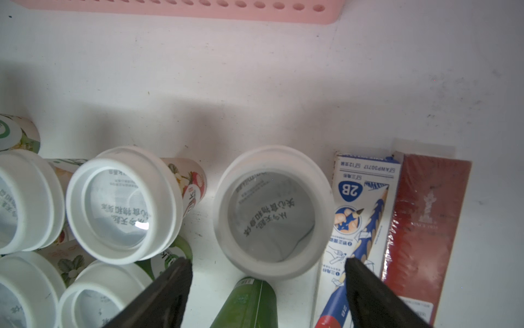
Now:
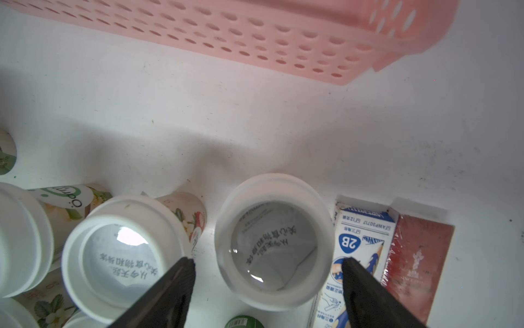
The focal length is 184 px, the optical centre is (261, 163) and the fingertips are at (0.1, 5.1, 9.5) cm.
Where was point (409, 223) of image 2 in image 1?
[416, 163]
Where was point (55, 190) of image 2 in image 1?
[67, 160]
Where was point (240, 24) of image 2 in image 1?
out of view
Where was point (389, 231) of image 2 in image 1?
[394, 174]
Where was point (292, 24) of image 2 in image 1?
out of view
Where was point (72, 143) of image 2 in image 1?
[82, 123]
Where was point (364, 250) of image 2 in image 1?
[367, 196]
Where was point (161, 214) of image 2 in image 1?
[150, 160]
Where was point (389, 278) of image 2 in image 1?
[398, 225]
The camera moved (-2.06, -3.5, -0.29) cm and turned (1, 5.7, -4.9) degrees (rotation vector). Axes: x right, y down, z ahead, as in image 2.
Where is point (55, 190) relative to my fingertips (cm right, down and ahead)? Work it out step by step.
In image 1: (67, 160)
Lens distortion: small
With the camera's turn undone = (67, 160) rotated by (-1, -5.7, 4.9) degrees = (25, 144)
Shift in y = 144 - 190 = -46 px
Pixels from centre = 144 - 163 = -19 px
Depth = (focal length * move down - pixels from centre * move ahead) / shift = (184 * (-3.5) - (-19) * (-0.29)) / (-46) = (-644 - 5.51) / (-46) = -649.51 / (-46) = 14.1 cm
Right of the camera ~ -15.9 cm
Down from the camera ~ 1.9 cm
Offset = (right, down, depth) - fingertips = (-15.9, 1.9, 14.1) - (0.1, 5.1, 9.5) = (-16.0, -3.2, 4.6) cm
If I closed now, would that point be between the fingertips? no
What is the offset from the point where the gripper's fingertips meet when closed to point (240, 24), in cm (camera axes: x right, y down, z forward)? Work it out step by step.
In image 1: out of view, so can't triangulate
Depth ~ 10.2 cm
Right of the camera ~ -1.2 cm
Down from the camera ~ -7.2 cm
Offset = (right, down, depth) - fingertips = (-1.2, -7.2, 10.2) - (0.1, 5.1, 9.5) = (-1.3, -12.3, 0.7) cm
If I closed now, would that point be between the fingertips? no
